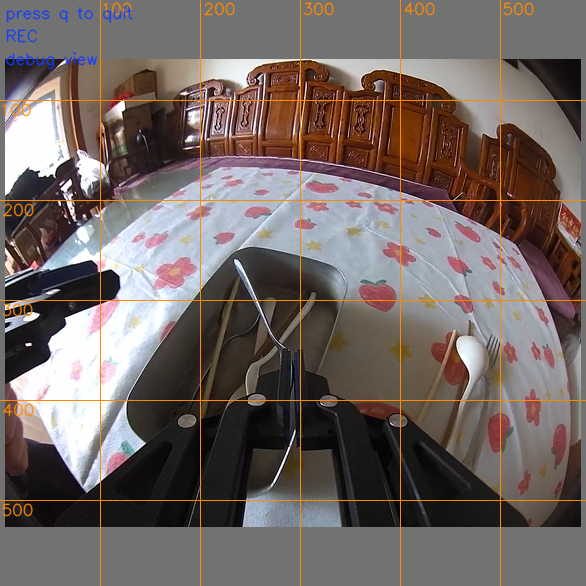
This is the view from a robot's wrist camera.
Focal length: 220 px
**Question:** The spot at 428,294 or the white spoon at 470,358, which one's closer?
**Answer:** The white spoon at 470,358

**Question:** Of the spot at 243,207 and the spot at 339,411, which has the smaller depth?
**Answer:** The spot at 339,411

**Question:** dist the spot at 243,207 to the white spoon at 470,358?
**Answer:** Roughly 44.8 cm

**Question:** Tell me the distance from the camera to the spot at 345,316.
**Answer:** Roughly 23.9 cm

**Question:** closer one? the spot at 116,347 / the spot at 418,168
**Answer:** The spot at 116,347

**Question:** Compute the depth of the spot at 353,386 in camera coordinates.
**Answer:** Roughly 18.8 cm

